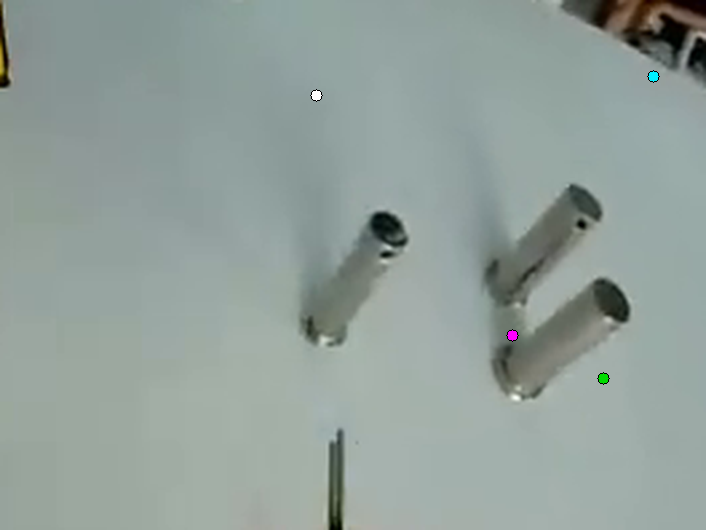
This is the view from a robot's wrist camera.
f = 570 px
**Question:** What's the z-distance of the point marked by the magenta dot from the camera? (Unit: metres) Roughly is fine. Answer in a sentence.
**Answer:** The distance between the lens and the point marked by the magenta dot is 0.25 meters.

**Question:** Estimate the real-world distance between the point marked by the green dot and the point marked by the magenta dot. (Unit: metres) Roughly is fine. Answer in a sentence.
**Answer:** The direct distance between the point marked by the green dot and the point marked by the magenta dot works out to 0.06 meters.

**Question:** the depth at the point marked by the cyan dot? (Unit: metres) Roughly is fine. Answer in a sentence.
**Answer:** The depth of the point marked by the cyan dot is 0.59 meters.

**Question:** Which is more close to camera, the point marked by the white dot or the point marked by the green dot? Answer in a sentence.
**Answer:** Of the point marked by the white dot and the point marked by the green dot, the camera is closer to the point marked by the green dot.

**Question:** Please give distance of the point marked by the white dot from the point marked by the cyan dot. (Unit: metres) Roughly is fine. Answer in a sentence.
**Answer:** A string stretched from the point marked by the white dot to the point marked by the cyan dot would measure 0.50 meters.

